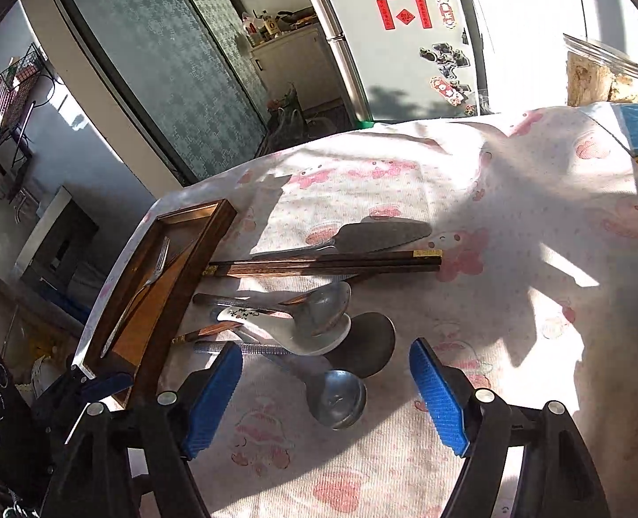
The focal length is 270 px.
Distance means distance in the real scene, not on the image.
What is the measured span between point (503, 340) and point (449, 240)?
9.4 centimetres

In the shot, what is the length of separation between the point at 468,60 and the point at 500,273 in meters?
0.777

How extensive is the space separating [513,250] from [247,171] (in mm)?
383

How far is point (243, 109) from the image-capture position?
147.5 cm

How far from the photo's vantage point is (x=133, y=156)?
67.0cm

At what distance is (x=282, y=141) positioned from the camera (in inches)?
66.31

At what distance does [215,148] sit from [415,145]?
1.140m

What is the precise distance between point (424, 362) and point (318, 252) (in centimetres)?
16.4

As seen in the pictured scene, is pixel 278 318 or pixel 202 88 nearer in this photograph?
pixel 278 318

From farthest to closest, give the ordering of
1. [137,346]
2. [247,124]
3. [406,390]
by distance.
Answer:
1. [247,124]
2. [137,346]
3. [406,390]

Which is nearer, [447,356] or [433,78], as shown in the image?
[447,356]

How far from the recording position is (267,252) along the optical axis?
0.280 meters

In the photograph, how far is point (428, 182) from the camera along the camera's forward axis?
0.836 feet

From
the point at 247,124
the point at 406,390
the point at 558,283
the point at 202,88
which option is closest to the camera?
the point at 558,283

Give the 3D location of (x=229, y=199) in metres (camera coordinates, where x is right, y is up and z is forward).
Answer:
(-0.133, 0.090, 0.383)

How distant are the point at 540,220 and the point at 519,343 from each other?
0.080 meters

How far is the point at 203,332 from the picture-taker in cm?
24.1

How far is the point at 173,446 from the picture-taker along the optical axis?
0.050m

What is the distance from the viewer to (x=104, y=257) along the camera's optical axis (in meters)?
1.021

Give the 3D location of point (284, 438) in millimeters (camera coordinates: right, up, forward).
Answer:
(-25, -125, 159)

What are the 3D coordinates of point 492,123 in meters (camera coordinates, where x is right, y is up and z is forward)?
(0.209, 0.168, 0.252)

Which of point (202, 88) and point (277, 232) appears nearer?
point (277, 232)

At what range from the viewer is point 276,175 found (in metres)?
0.373
